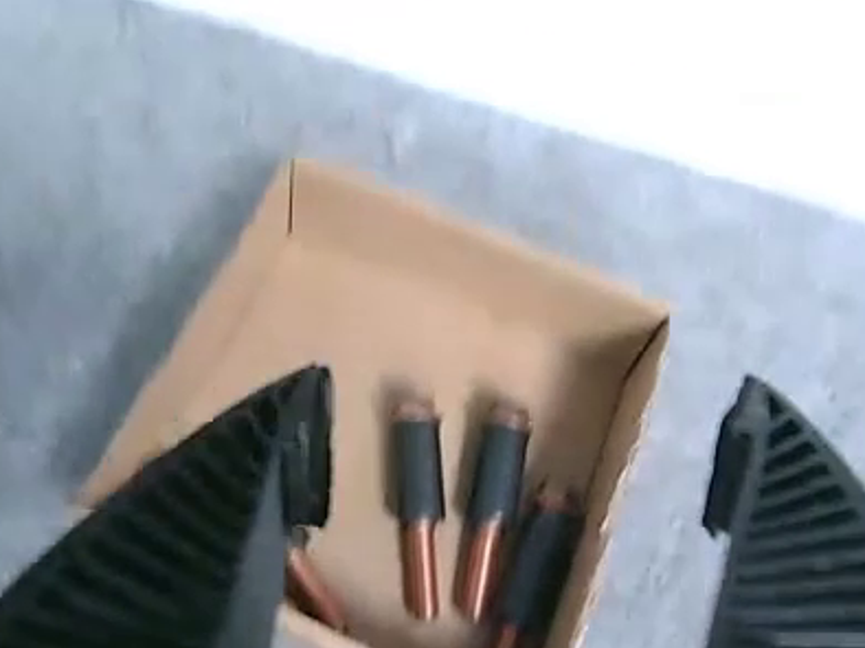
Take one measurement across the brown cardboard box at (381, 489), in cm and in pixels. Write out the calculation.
True span ≈ 15.5 cm
Edges: (294, 640), (524, 245)
Apparent span = sqrt((524 - 294)^2 + (640 - 245)^2) = 457 px
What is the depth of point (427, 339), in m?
0.399
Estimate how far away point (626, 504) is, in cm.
37.2
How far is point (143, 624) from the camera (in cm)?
8.4
